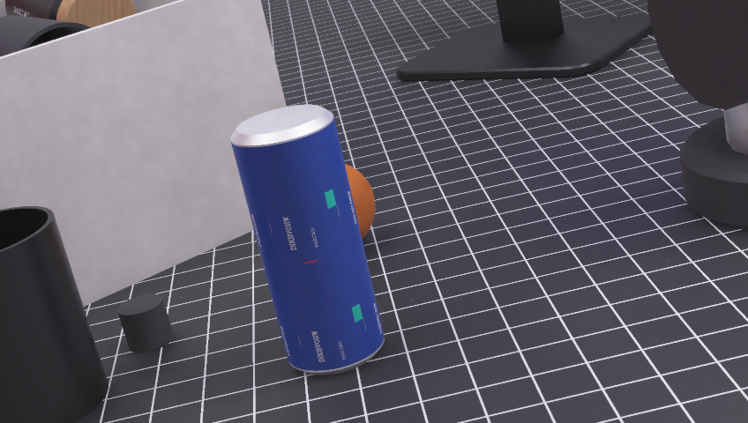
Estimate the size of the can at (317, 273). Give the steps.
Physical size ≈ 13.9 cm
Endpoints: (277, 108), (342, 371)
Size in pixels = √((342 - 277)² + (371 - 108)²) = 271 px
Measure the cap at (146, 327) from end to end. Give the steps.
Physical size ≈ 3.4 cm
Endpoints: (137, 297), (154, 350)
Size in pixels = √((154 - 137)² + (350 - 297)²) = 56 px
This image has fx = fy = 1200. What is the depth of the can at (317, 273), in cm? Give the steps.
Depth = focal length · physical size / size in pixels = 1200 · 13.9 / 271 = 61.5 cm
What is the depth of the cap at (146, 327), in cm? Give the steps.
Depth = focal length · physical size / size in pixels = 1200 · 3.4 / 56 = 72.9 cm
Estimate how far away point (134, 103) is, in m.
0.789
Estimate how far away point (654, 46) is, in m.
1.099
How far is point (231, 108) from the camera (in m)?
0.834
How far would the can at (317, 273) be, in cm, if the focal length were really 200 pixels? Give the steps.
Depth = focal length · physical size / size in pixels = 200 · 13.9 / 271 = 10.3 cm
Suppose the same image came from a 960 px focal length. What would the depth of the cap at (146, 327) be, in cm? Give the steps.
Depth = focal length · physical size / size in pixels = 960 · 3.4 / 56 = 58.3 cm
